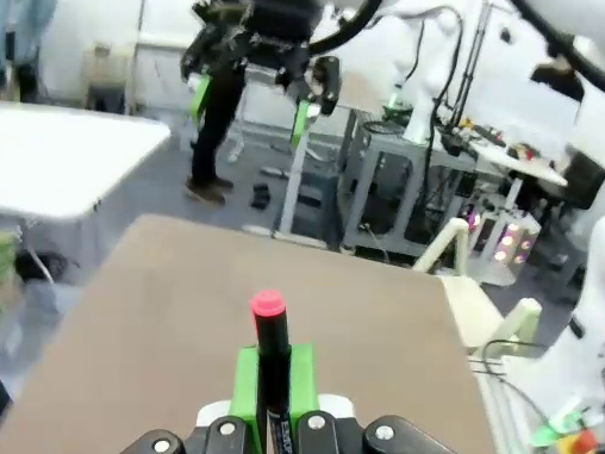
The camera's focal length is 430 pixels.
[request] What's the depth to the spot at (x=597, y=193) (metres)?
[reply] 2.848 m
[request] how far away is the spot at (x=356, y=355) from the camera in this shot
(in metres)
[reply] 0.596 m
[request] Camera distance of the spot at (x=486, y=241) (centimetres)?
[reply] 265.9 cm
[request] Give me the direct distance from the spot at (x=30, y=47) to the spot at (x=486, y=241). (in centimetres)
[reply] 307.6 cm
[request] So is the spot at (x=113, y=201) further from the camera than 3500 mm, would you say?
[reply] no
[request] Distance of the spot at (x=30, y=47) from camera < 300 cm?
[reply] yes
